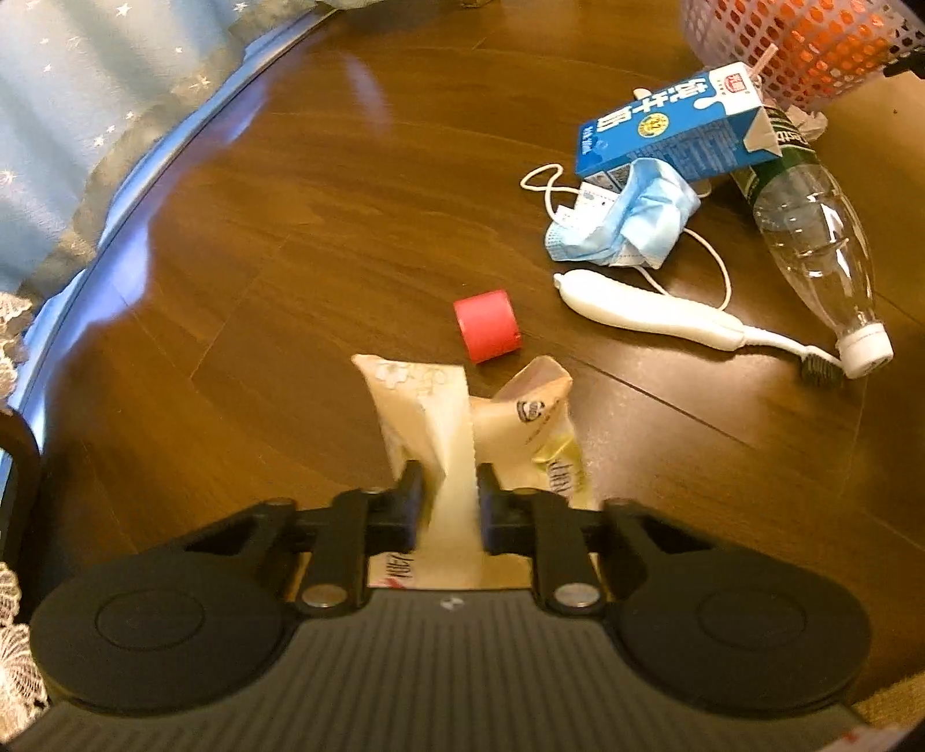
Which sideways nudge to the blue face mask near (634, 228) is the risky one with the red cap near (486, 319) nearby, right or left from the camera's view? left
Is the blue face mask closer to the image's right edge than to its left edge? yes
To centre the blue milk carton near (708, 124) in the frame, would a right or left pan of the camera help? right
